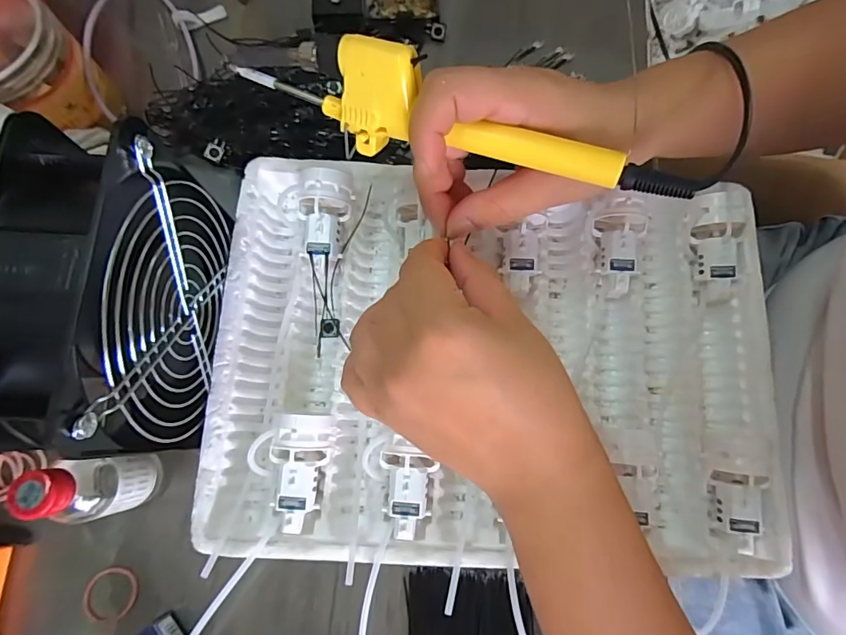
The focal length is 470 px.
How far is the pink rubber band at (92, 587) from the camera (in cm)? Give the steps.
Edges: (83, 593), (138, 593)
Actual size across the line of sight ≈ 3.4 cm
Apparent size = 138 - 83 = 55 px
Depth = focal length × actual size / apparent size = 470 × 3.4 / 55 = 29.1 cm
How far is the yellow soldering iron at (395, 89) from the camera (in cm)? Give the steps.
Edges: (232, 68), (695, 191)
Actual size across the line of sight ≈ 23.1 cm
Apparent size = √((695 - 232)² + (191 - 68)²) = 479 px
Depth = focal length × actual size / apparent size = 470 × 23.1 / 479 = 22.7 cm
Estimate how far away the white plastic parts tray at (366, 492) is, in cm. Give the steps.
Edges: (210, 383), (773, 379)
Actual size across the line of sight ≈ 36.3 cm
Apparent size = √((773 - 210)² + (383 - 379)²) = 563 px
Depth = focal length × actual size / apparent size = 470 × 36.3 / 563 = 30.3 cm
